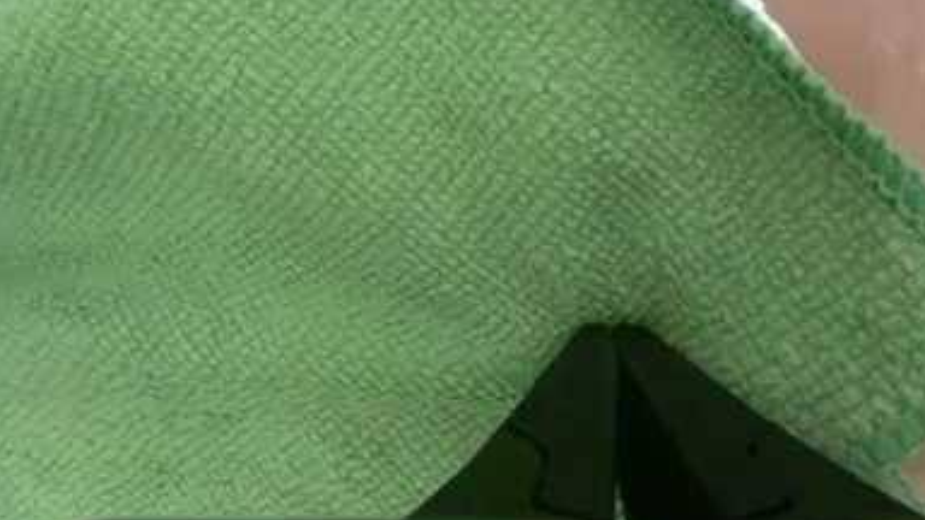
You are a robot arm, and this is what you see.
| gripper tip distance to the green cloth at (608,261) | 1.4 cm |
